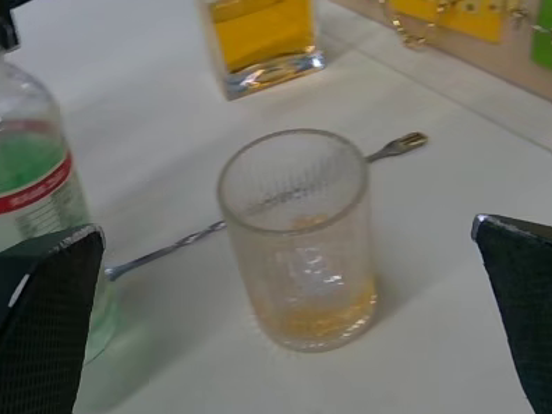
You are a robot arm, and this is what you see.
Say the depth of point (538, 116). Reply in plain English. The z-distance from the camera to point (538, 116) is 38.1 cm.
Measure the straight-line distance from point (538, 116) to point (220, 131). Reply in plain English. Point (538, 116) and point (220, 131) sit about 22.8 cm from each other.
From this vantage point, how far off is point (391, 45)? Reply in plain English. The camera's distance to point (391, 45) comes out to 48.0 cm.
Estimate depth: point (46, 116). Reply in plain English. The distance between the lens and point (46, 116) is 20.8 cm.
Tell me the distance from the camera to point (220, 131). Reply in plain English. From the lens, point (220, 131) is about 43.3 cm away.
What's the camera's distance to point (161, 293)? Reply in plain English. Point (161, 293) is at a depth of 32.5 cm.
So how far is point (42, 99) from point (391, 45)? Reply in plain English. In the real scene, point (42, 99) and point (391, 45) are separated by 34.6 cm, point to point.
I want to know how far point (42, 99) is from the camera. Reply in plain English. Looking through the camera, point (42, 99) is about 20.8 cm away.
